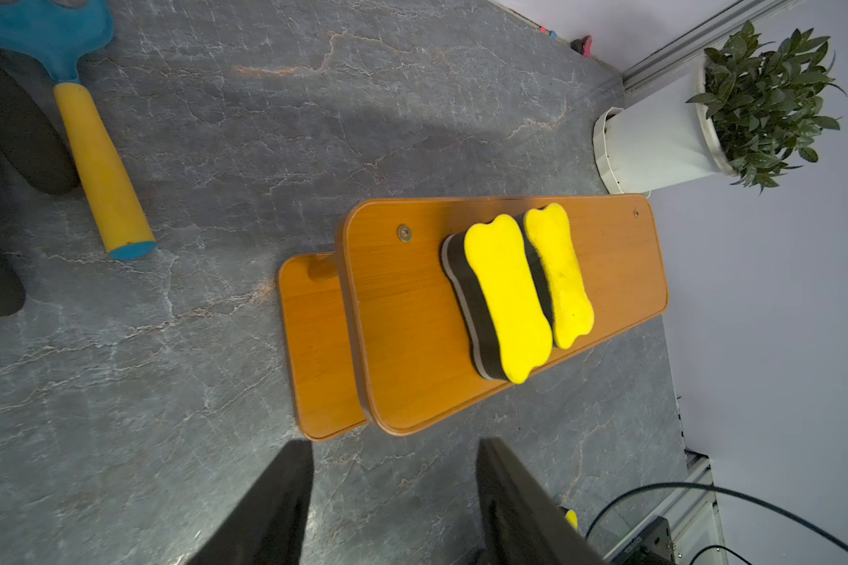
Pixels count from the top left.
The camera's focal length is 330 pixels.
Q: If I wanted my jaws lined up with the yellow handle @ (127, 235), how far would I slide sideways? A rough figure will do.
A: left 16 cm
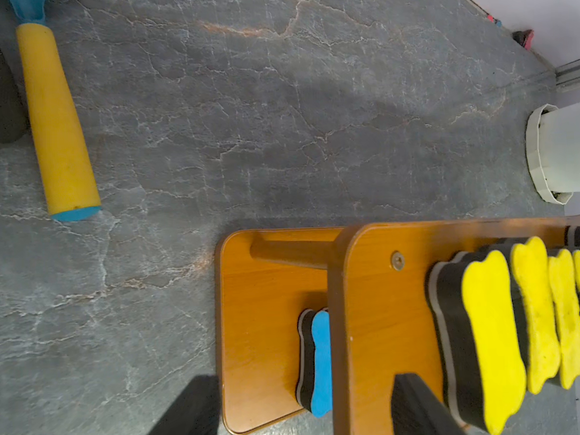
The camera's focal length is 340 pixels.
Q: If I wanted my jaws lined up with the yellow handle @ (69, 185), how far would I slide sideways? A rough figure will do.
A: left 12 cm
